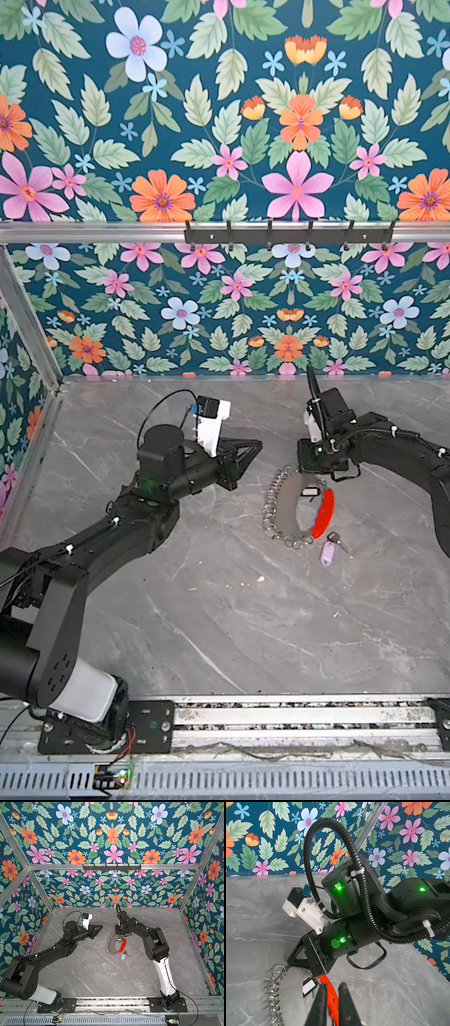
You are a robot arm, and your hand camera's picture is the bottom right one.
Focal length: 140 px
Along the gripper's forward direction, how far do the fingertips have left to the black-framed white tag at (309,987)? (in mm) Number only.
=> 140
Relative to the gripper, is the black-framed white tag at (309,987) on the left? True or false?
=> true
